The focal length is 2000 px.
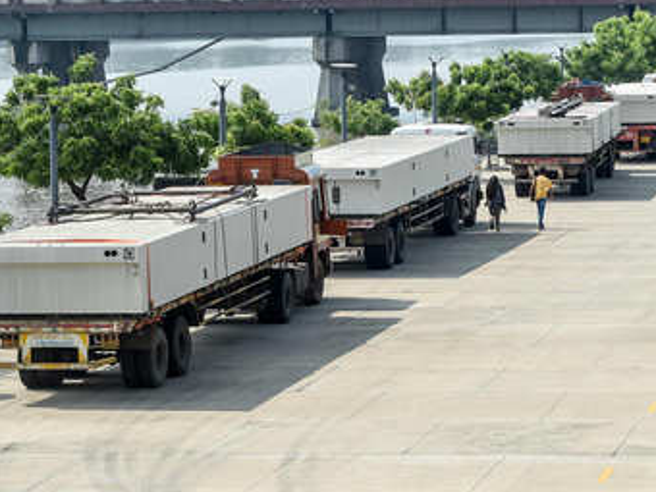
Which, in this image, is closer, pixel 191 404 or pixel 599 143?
pixel 191 404

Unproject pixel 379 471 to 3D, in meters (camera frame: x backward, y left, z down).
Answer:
(-27.09, -0.69, 3.04)

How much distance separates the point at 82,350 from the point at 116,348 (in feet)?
1.90

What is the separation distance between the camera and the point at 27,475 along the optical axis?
90.5 ft

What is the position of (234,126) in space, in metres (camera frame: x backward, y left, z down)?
(-67.46, 3.14, -4.02)

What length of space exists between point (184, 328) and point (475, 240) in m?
21.7

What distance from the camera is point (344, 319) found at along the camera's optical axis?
41381mm

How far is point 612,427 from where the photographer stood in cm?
2955

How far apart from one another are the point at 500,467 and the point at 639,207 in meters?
36.9

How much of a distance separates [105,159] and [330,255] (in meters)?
7.09

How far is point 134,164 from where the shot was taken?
174 feet

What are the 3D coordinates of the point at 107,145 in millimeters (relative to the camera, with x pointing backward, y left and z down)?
(-53020, 5812, -2646)

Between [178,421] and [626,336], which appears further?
[626,336]

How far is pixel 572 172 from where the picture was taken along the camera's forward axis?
215ft

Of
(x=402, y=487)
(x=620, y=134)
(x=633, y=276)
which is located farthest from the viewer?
(x=620, y=134)

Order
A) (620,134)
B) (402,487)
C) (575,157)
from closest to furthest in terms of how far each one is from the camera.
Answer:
1. (402,487)
2. (575,157)
3. (620,134)

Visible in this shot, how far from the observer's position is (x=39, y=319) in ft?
107

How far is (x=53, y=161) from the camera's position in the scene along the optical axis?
4996cm

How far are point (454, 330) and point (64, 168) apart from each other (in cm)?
1714

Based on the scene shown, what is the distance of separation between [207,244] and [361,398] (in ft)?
15.5

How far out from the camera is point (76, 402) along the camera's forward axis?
32932 millimetres

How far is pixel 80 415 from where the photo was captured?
31.8 m

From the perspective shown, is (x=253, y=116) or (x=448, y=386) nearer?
(x=448, y=386)
